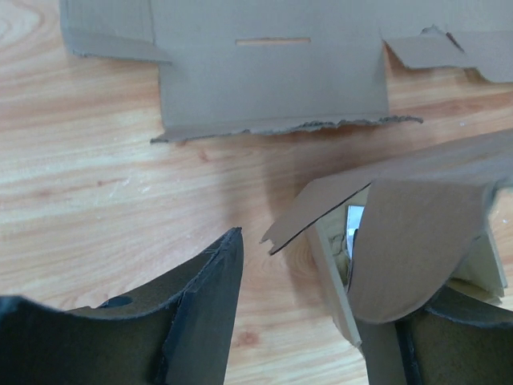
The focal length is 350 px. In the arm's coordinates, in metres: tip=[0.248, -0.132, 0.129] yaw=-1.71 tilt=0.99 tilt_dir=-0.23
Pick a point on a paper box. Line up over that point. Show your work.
Paper box: at (272, 64)
Going straight down, the gripper lands at: (275, 231)
Offset right in the picture ≈ -0.006 m
Offset up in the picture ≈ 0.129 m
Picture right, in the arm's axes = (cos(yaw), sin(yaw)) = (cos(-1.71), sin(-1.71)) = (-0.139, -0.990)
Picture up, in the arm's axes = (-sin(yaw), cos(yaw)) = (0.990, -0.139)
Move = offset right × picture right + offset up × picture up = -0.006 × (-0.139, -0.990) + 0.129 × (0.990, -0.139) = (0.129, -0.012) m
Target = tip + move = (0.248, -0.132) + (0.129, -0.012) = (0.377, -0.144) m
Distance to move = √(0.129² + (-0.012)²) = 0.130 m
Lined up to begin with (within 0.02 m)? 0.130 ≥ 0.02, so no
